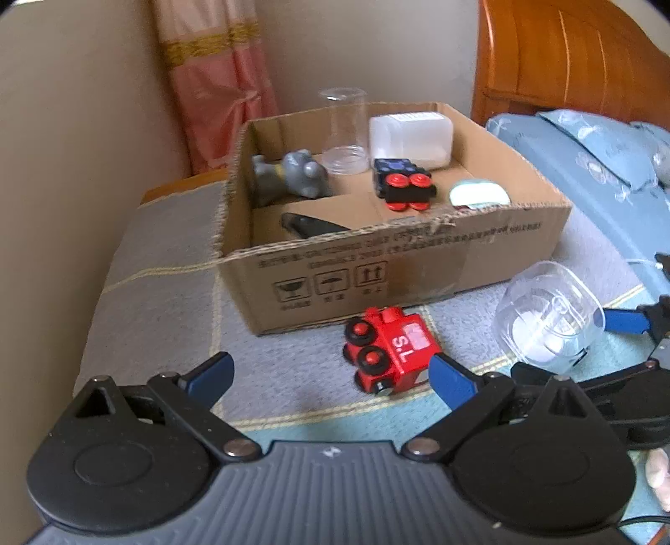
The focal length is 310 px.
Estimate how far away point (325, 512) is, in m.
0.039
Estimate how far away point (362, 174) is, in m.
0.324
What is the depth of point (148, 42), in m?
0.426
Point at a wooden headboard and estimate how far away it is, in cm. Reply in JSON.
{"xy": [543, 68], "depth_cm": 67.3}
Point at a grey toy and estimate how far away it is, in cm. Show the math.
Location: (298, 175)
Edge pixels: (255, 181), (326, 170)
Size in the image = sqrt((326 - 255)^2 + (181 - 170)^2) = 72 px
True size ≈ 6.6 cm
Depth = focal length * true size / size in the image = 310 * 6.6 / 72 = 28.4 cm
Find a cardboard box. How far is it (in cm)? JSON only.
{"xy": [405, 258], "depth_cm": 18.1}
